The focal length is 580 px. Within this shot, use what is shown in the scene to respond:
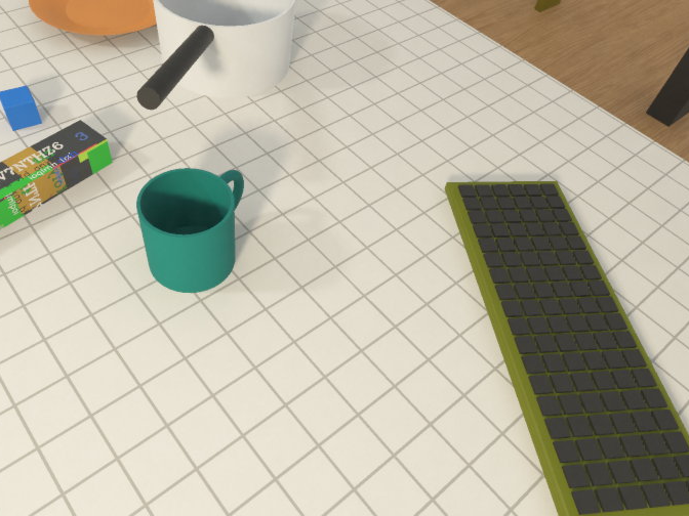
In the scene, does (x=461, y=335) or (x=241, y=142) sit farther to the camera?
(x=241, y=142)

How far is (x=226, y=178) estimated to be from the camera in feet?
1.719

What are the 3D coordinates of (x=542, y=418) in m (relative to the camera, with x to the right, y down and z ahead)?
(0.160, 0.130, 0.480)

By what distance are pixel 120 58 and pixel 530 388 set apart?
2.030 ft

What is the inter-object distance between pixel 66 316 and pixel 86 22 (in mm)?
470

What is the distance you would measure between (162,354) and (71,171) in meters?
0.226

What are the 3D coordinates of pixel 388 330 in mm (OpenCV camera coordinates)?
(39, 65, 529)

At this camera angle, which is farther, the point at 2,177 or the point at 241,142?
the point at 241,142

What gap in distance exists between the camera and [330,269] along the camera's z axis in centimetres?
56.3

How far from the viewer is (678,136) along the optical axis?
218.2cm

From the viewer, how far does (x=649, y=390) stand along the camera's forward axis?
507mm

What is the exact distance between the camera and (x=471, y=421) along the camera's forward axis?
485 millimetres

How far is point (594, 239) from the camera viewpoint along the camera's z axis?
2.090ft

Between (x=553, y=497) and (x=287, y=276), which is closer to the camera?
(x=553, y=497)

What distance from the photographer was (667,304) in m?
0.593

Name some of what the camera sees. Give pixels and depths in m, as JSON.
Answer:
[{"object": "pot", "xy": [228, 51], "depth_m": 0.656}, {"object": "mug", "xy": [190, 213], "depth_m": 0.554}, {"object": "cube", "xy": [19, 108], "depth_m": 0.608}]

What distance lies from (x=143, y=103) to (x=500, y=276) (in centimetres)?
36.9

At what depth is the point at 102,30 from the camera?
753 mm
